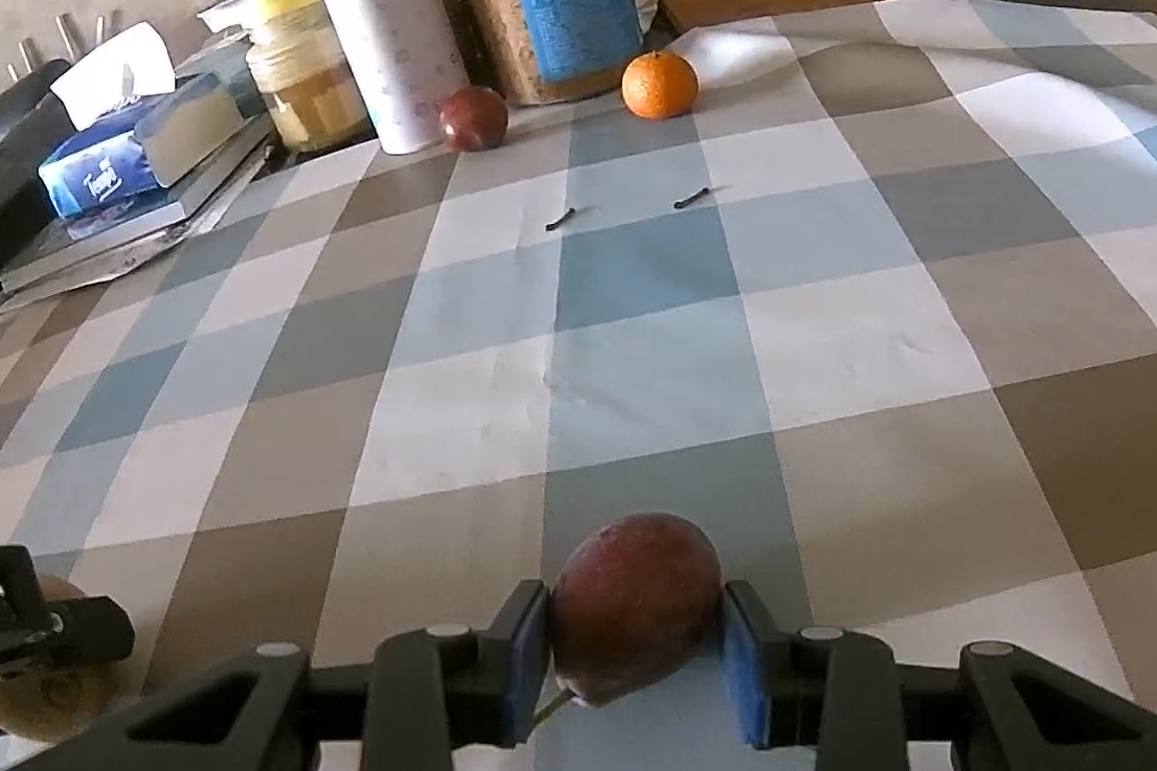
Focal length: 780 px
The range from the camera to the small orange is 37.1 centimetres.
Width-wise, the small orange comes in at 4.0 centimetres.
